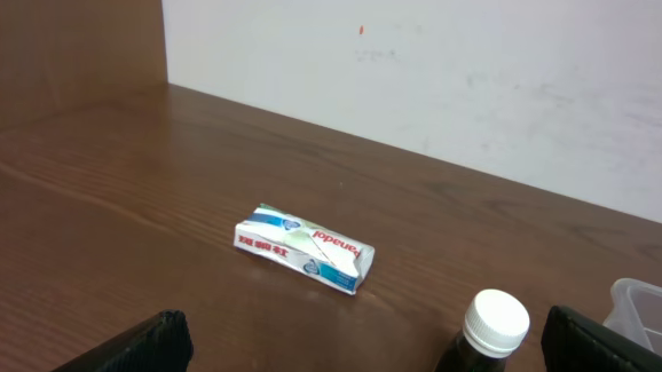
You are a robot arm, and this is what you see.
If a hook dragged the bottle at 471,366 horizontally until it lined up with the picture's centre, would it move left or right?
left
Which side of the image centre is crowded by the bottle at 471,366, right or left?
right
